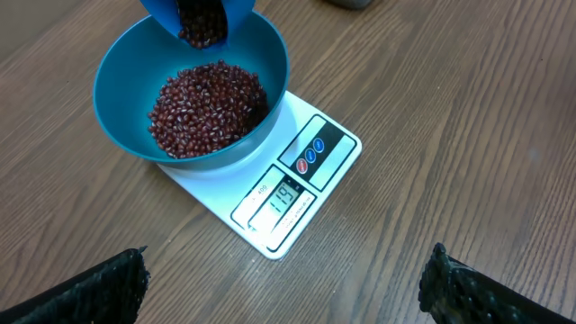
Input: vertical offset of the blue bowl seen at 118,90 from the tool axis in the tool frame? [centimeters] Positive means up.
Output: 1.5
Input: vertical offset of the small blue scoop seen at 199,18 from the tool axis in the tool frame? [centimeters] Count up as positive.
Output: 7.4
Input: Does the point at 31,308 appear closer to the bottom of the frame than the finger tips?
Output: yes
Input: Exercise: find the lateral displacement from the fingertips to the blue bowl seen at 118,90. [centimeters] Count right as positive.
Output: -15.6
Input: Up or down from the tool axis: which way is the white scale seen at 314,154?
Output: down
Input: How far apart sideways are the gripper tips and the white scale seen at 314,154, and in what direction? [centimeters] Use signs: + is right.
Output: 2.6
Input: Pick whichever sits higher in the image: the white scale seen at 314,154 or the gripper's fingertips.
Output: the white scale seen at 314,154
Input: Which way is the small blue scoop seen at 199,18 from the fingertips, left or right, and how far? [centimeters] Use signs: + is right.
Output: -6.2
